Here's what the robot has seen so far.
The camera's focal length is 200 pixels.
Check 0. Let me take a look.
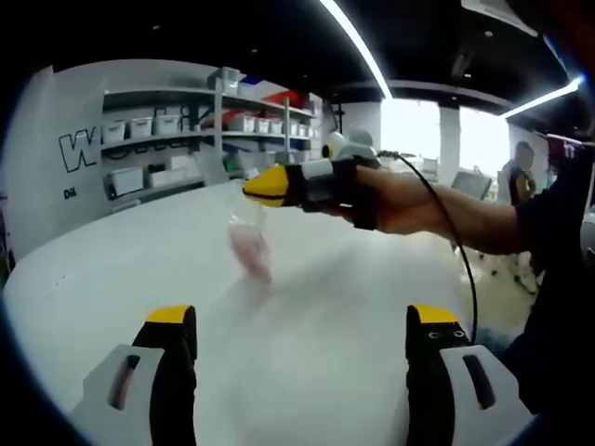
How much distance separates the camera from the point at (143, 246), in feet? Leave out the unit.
1.1
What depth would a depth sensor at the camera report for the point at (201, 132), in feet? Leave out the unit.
6.2
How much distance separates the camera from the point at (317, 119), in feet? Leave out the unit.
14.2
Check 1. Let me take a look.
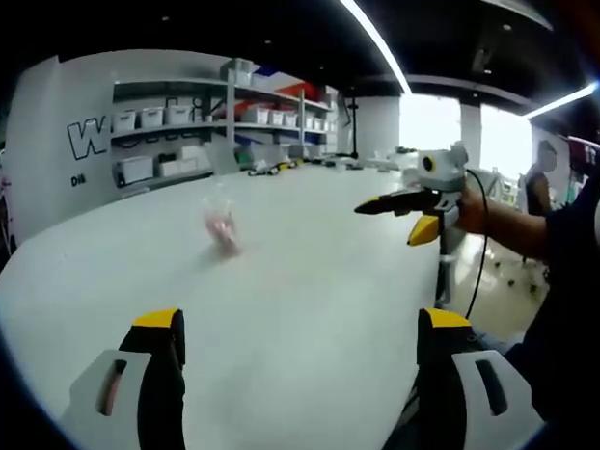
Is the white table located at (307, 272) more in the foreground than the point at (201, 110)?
Yes.
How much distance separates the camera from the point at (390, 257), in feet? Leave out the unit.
1.0
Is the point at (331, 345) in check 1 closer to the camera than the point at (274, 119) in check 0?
Yes.
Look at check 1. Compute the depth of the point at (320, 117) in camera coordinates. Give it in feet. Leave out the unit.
13.2
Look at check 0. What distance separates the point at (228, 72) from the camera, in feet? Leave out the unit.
6.3
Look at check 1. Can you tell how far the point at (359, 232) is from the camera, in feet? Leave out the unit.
1.2
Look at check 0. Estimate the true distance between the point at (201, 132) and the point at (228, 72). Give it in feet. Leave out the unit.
3.2
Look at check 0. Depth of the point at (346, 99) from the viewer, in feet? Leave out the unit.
15.2
